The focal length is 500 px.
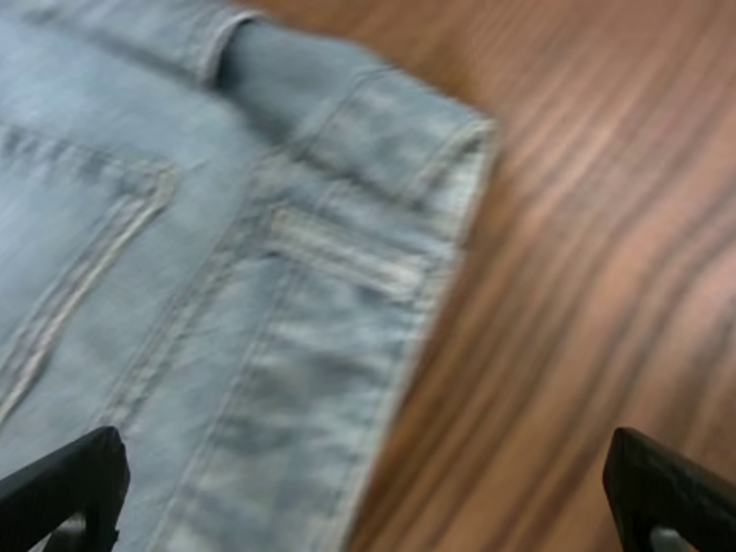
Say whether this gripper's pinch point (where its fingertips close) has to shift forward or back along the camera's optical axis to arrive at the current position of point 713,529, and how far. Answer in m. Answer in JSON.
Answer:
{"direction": "back", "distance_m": 0.029}

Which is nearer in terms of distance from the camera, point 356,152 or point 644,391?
point 644,391

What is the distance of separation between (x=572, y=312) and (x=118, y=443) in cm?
13.2

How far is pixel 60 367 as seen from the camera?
0.172 m

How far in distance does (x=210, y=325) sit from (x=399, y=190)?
0.079 meters

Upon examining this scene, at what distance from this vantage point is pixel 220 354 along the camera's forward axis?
0.169 metres

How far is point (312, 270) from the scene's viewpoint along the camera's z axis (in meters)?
0.174

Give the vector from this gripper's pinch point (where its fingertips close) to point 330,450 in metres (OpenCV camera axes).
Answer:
(-0.011, 0.020, 0.060)

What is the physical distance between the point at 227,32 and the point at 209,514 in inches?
6.40

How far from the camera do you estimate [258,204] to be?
0.179 m

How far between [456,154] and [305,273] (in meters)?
0.065

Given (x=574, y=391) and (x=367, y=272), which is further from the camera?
(x=367, y=272)

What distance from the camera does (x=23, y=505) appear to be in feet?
0.223

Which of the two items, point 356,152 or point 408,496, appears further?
point 356,152

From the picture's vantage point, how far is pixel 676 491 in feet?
0.241

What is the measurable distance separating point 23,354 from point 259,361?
3.40 inches

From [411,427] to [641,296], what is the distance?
0.276ft

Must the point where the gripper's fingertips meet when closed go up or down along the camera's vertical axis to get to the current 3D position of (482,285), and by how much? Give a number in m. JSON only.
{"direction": "up", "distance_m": 0.031}

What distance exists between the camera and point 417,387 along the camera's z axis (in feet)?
0.517

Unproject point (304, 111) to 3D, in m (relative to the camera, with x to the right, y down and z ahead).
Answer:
(-0.022, -0.058, 0.174)

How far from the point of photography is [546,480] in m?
0.145

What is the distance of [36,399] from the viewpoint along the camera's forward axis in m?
0.170

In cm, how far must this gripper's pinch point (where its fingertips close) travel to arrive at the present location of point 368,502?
6.4

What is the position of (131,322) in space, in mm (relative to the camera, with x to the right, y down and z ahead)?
(-83, 16, 175)

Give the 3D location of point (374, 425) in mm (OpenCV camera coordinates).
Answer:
(2, 47, 155)
